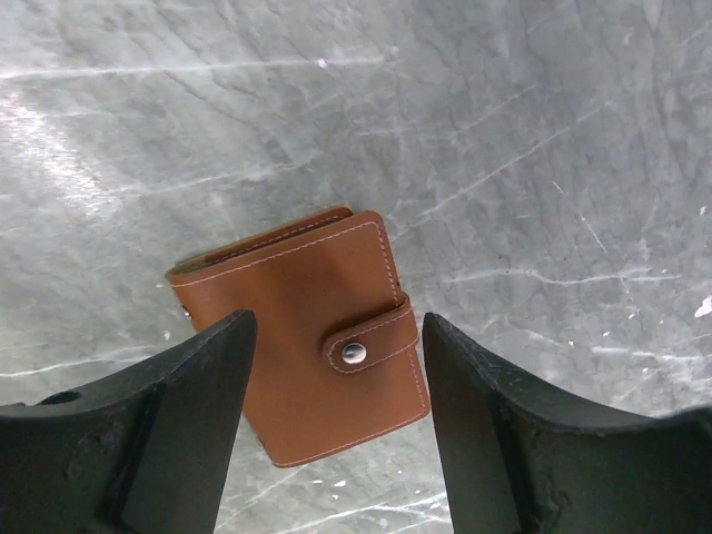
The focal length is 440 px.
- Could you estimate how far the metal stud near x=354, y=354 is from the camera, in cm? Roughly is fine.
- Roughly 17 cm from the viewpoint.
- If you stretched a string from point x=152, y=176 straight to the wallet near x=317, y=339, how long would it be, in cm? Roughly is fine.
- Looks like 8 cm.
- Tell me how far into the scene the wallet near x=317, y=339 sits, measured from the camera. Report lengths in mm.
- It's roughly 170 mm from the lens.
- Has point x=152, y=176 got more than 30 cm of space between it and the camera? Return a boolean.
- false
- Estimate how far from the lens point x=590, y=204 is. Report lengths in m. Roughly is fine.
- Approximately 0.19 m.
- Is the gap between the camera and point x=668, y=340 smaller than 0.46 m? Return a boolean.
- true
